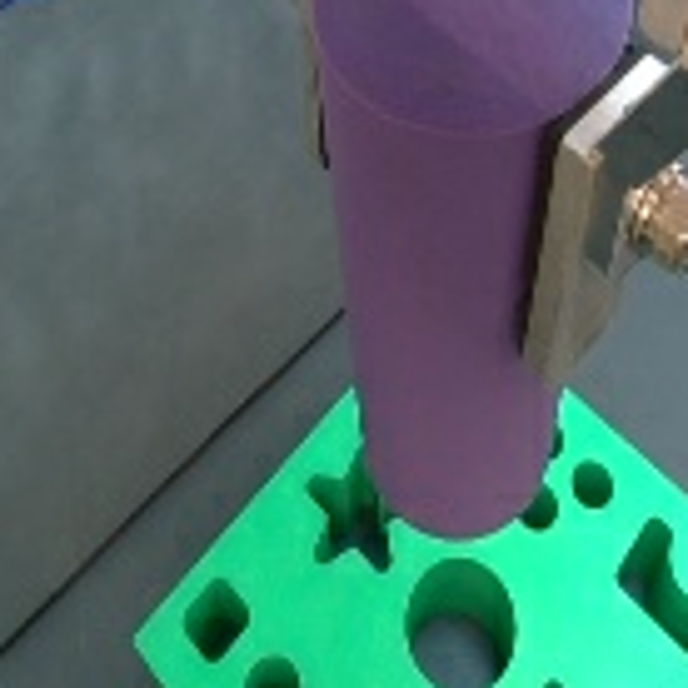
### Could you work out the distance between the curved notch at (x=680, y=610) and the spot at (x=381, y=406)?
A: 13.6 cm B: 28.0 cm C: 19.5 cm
B

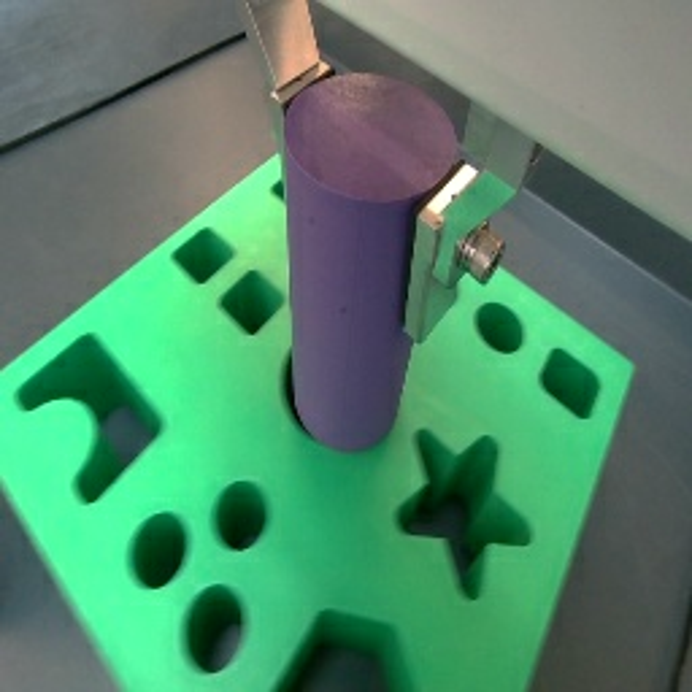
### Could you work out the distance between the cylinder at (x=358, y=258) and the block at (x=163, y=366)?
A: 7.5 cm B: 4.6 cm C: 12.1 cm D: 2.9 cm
C

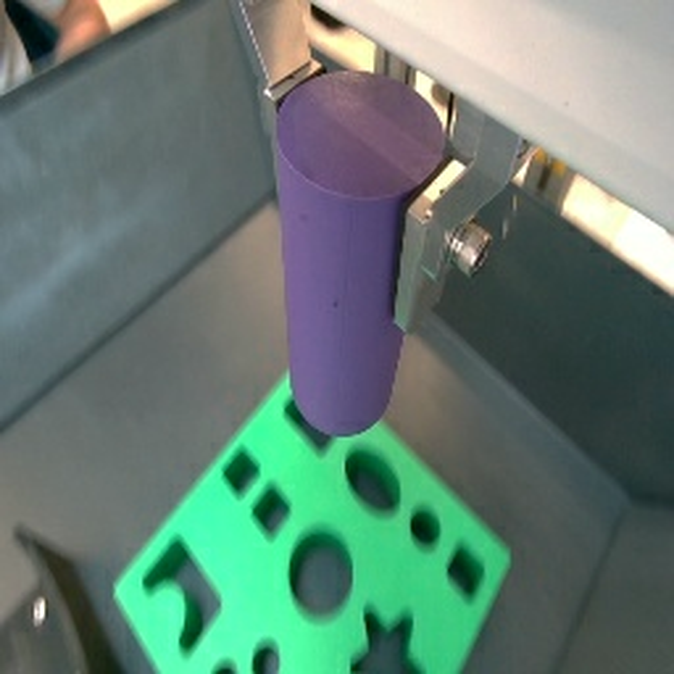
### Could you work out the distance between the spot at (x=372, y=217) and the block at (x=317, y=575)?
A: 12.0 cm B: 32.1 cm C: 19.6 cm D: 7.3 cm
B

